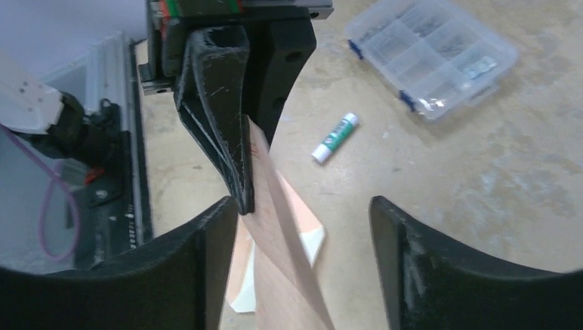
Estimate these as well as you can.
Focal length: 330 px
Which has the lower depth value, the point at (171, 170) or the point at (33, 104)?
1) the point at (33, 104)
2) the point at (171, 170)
1)

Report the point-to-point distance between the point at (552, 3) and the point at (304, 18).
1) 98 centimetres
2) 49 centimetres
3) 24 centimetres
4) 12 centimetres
2)

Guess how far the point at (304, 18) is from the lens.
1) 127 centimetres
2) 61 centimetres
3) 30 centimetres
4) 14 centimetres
4)

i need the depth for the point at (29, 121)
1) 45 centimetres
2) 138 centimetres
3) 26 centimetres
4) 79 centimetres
1)

